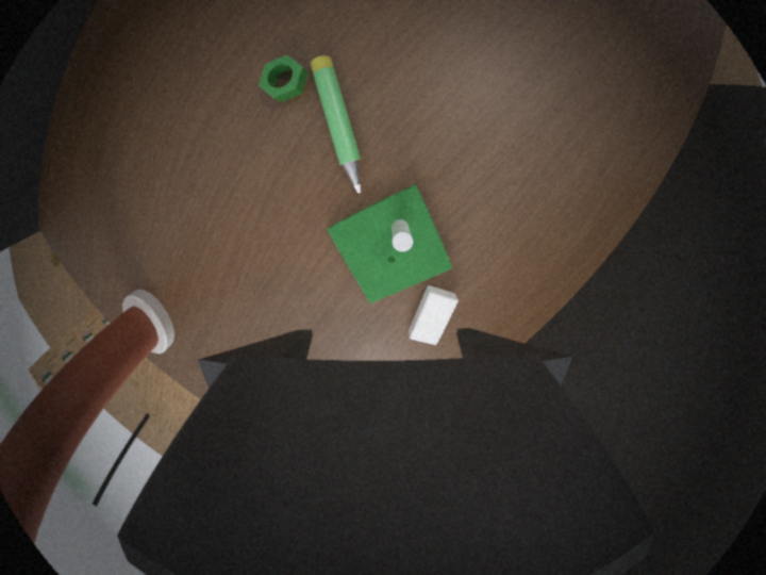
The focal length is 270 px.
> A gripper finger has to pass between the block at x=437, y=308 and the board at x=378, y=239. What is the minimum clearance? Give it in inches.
0.4 inches
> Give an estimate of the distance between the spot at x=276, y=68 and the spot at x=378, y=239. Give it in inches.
6.4 inches
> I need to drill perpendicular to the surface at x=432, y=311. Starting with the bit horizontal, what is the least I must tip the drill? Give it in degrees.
90 deg
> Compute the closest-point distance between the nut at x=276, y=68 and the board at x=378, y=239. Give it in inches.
4.3 inches
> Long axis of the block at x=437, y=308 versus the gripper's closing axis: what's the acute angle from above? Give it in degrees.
72 deg
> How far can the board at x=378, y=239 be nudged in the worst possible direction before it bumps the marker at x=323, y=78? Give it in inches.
0.5 inches
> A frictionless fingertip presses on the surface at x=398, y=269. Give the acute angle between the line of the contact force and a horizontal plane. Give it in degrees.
90 deg
